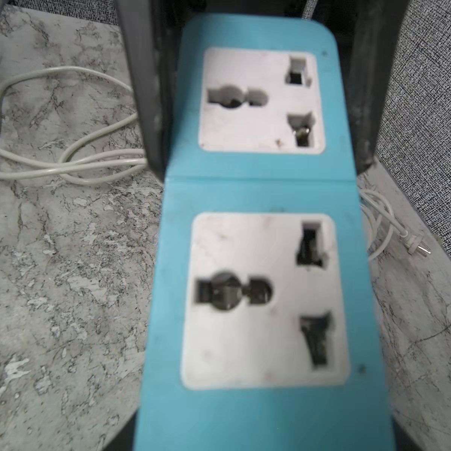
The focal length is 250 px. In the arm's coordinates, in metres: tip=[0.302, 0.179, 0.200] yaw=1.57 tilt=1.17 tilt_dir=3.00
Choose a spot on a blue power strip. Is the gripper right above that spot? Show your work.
Blue power strip: at (332, 417)
Where the gripper would land: (275, 364)
Gap right in the image ≈ -0.007 m, ignoring height (the point only appears right of the landing spot because of the viewpoint)
Gap up in the image ≈ -0.017 m
Image right, in the arm's axes = (cos(yaw), sin(yaw)) = (cos(1.57), sin(1.57)) = (0.001, 1.000)
Image up, in the arm's axes = (-sin(yaw), cos(yaw)) = (-1.000, 0.001)
Move = gap right × image right + gap up × image up = -0.007 × (0.001, 1.000) + (-0.017) × (-1.000, 0.001) = (0.017, -0.007) m
Target = tip + move = (0.302, 0.179) + (0.017, -0.007) = (0.319, 0.172) m
Distance to move = √(0.017² + (-0.007)²) = 0.018 m
Lined up (within 0.02 m)? 0.018 < 0.02, so yes
